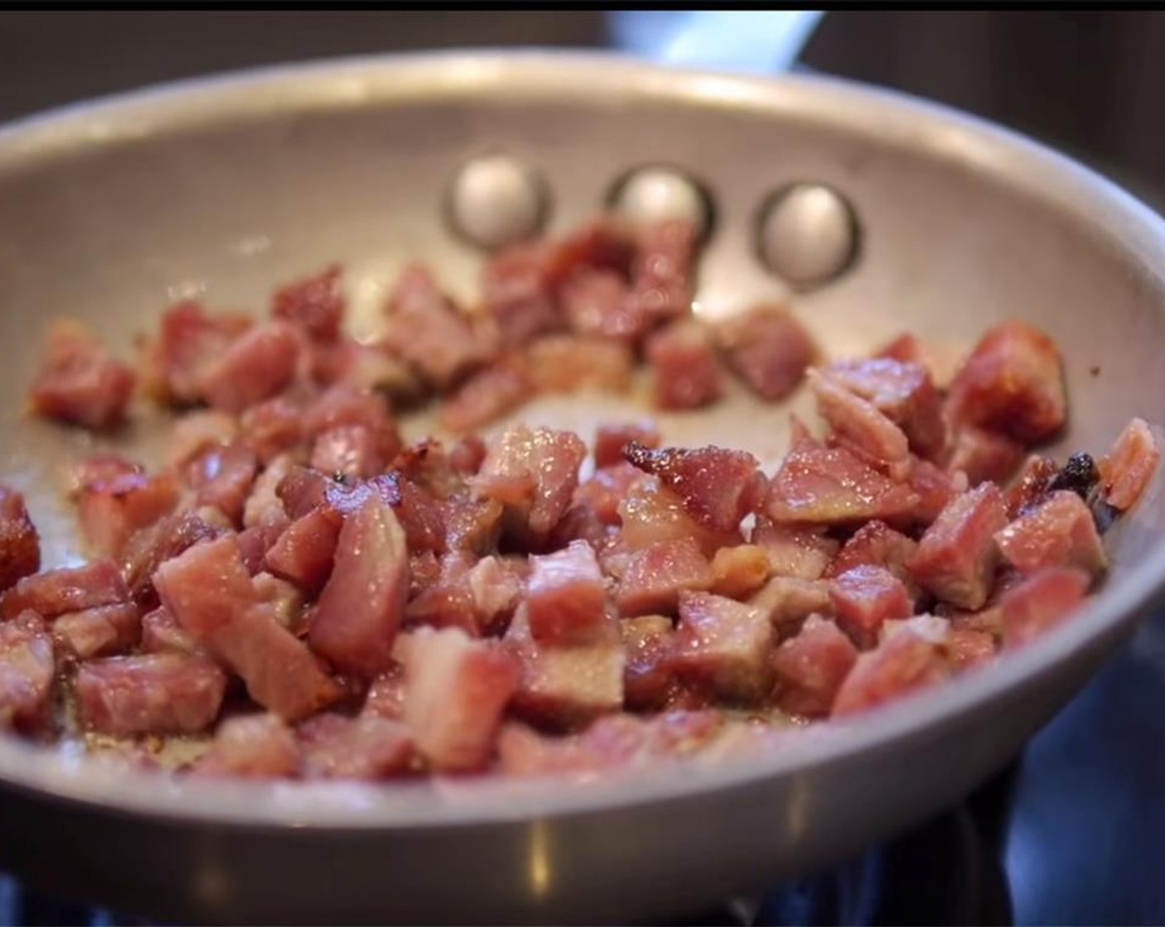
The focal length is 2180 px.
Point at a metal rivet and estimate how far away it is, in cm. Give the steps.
Location: (662, 199)
Edge pixels: (613, 188), (711, 208)
Apparent size = √((711 - 613)² + (208 - 188)²) = 100 px
Physical size ≈ 1.6 cm
Distance from the camera = focal length × physical size / apparent size = 2180 × 1.6 / 100 = 34.9 cm
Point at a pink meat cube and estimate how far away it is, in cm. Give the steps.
Location: (362, 591)
Edge pixels: (348, 670), (379, 498)
Apparent size = √((379 - 348)² + (670 - 498)²) = 175 px
Physical size ≈ 2.0 cm
Distance from the camera = focal length × physical size / apparent size = 2180 × 2.0 / 175 = 24.9 cm
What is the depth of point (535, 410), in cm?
32.9
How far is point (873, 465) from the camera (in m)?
0.276
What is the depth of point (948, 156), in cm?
31.9
